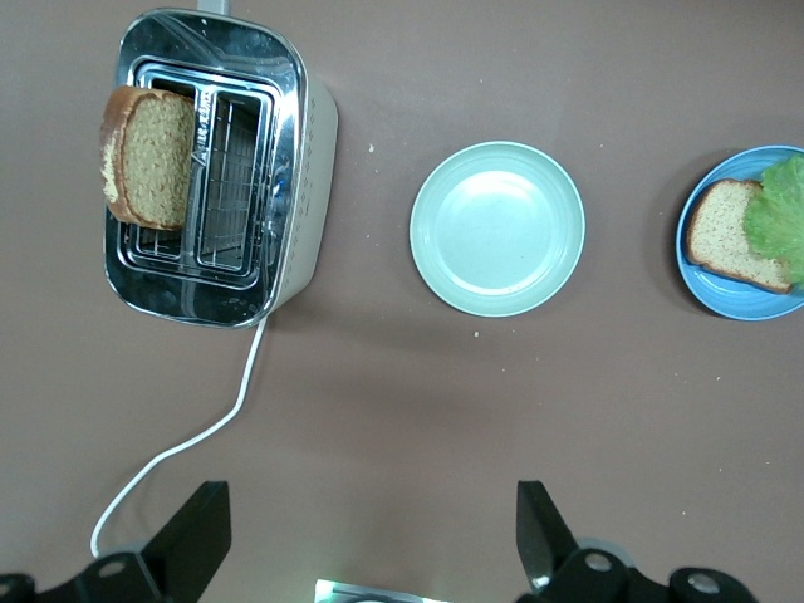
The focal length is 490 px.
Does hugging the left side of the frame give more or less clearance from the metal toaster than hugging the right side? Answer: less
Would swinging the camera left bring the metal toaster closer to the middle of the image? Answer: yes
